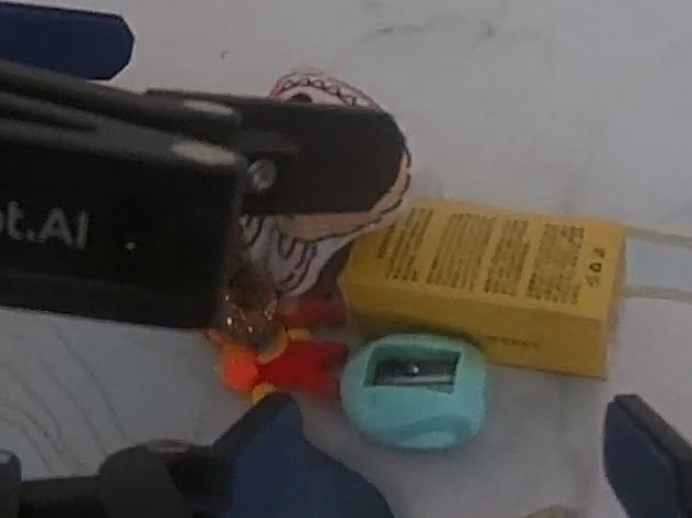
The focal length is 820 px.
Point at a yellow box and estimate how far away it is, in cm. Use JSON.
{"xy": [528, 286], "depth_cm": 20.6}
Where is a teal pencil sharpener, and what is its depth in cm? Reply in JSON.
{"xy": [411, 390], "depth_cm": 20.3}
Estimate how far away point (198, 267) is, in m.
0.100
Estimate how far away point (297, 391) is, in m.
0.231
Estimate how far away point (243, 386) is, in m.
0.227
